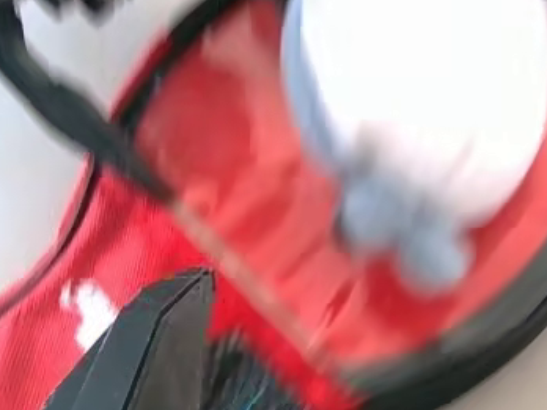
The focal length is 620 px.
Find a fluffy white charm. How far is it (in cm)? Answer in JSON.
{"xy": [418, 52], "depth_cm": 15.9}
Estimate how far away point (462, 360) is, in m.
0.18
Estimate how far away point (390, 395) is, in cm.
18.1
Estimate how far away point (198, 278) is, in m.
0.11
